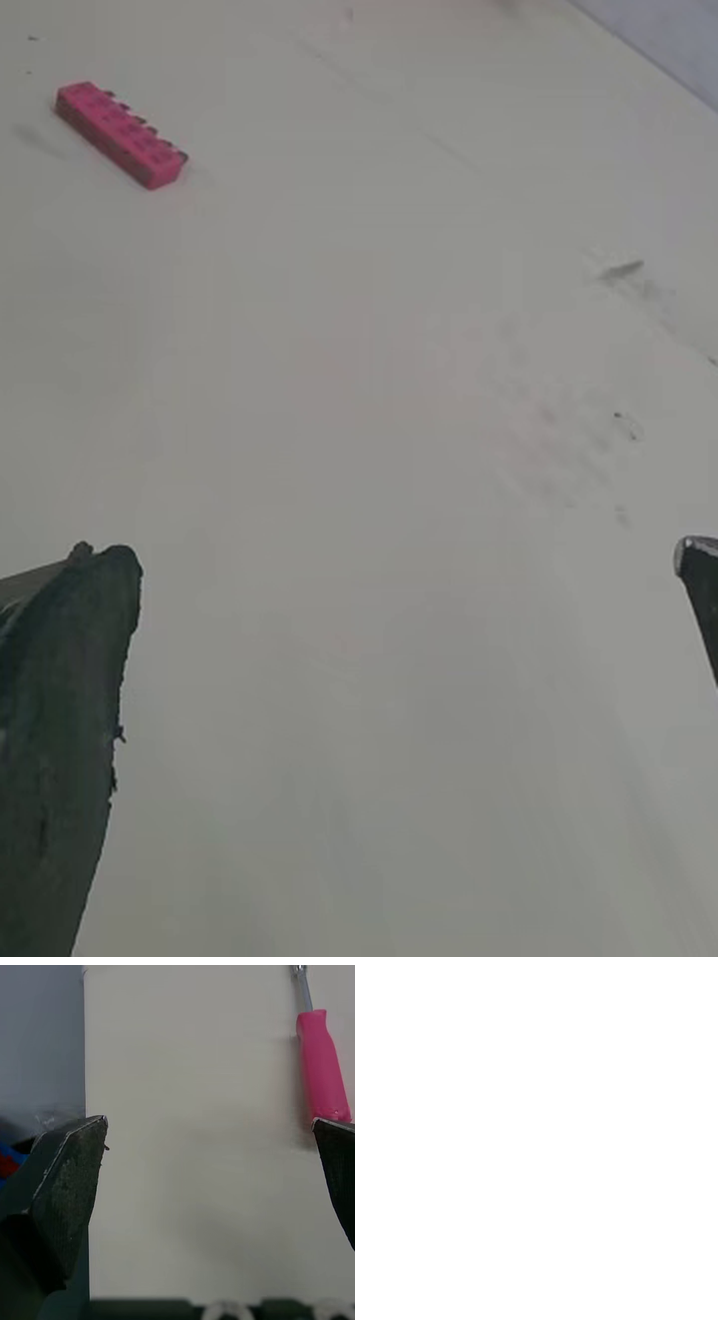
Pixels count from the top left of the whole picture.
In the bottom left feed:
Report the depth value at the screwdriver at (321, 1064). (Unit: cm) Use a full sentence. From the lens, the screwdriver at (321, 1064) is about 16.4 cm away.
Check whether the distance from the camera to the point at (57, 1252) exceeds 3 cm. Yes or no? yes
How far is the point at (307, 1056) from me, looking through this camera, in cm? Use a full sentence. The estimated depth of the point at (307, 1056) from the camera is 17.6 cm.
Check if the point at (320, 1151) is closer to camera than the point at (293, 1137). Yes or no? yes
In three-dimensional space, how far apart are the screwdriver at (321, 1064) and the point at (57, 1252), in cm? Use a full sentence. Going straight from the screwdriver at (321, 1064) to the point at (57, 1252) covers 16.6 cm.
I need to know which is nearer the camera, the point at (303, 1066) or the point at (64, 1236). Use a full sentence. Comparing how far the point at (303, 1066) and the point at (64, 1236) are from the camera, the nearer is the point at (64, 1236).
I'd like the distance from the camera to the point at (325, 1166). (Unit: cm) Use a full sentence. The picture puts the point at (325, 1166) at a depth of 9.0 cm.
